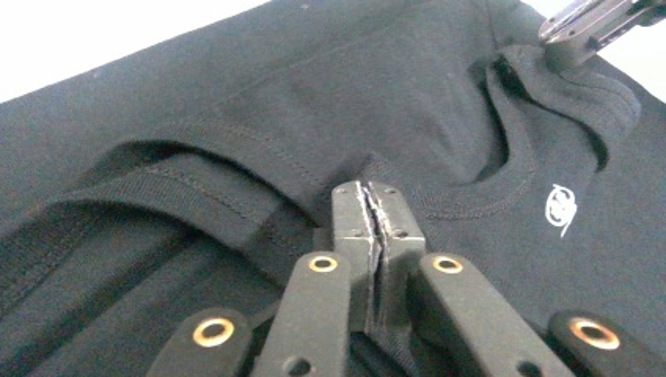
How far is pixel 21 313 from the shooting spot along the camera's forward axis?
9.0 centimetres

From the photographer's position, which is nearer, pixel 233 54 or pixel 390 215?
pixel 390 215

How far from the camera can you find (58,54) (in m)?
0.137

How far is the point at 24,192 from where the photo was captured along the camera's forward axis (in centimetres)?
10.9

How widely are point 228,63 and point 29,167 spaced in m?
0.086

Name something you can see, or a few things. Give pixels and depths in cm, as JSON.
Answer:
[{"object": "collar", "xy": [479, 206], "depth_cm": 14.2}]

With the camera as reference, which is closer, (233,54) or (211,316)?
(211,316)

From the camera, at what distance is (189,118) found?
0.338 ft

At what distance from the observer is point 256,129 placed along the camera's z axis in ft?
0.372

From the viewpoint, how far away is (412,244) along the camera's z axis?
0.078 meters

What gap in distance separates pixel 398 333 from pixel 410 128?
0.331 ft

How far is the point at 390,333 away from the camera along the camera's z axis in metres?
0.085

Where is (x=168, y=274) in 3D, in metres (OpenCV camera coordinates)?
(-0.052, 0.027, 0.107)

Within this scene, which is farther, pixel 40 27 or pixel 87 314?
pixel 40 27

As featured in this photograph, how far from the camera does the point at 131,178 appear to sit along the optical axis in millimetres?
90

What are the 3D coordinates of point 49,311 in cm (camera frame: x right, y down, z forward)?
(-7.7, 3.3, 9.2)

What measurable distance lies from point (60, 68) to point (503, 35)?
0.267 metres

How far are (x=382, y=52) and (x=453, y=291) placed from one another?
5.64 inches
